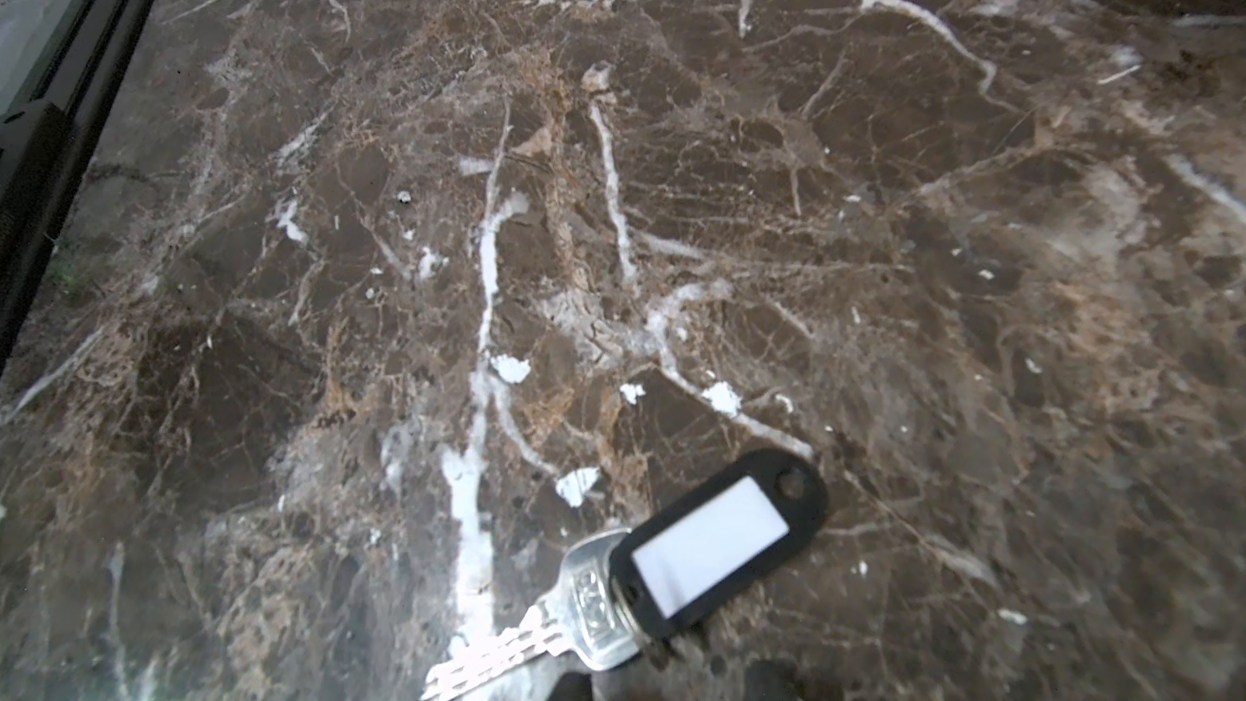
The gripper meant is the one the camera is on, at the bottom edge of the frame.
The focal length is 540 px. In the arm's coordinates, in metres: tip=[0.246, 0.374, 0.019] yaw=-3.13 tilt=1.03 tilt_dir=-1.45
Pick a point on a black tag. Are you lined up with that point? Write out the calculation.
Black tag: pixel (719, 552)
Where the gripper would land if it went straight down: (670, 700)
Gap right in the image ≈ 0.010 m
Gap up in the image ≈ 0.024 m
Image right, in the arm's axes = (cos(yaw), sin(yaw)) = (cos(-3.13), sin(-3.13)) = (-1.000, -0.012)
Image up, in the arm's axes = (-sin(yaw), cos(yaw)) = (0.012, -1.000)
Move = gap right · image right + gap up · image up = 0.010 · (-1.000, -0.012) + 0.024 · (0.012, -1.000) = (-0.010, -0.024) m
New position = tip + move = (0.246, 0.374) + (-0.010, -0.024) = (0.236, 0.350) m
Length of the move = √((-0.010)² + (-0.024)²) = 0.026 m
Lined up (within 0.02 m)? 0.026 ≥ 0.02, so no
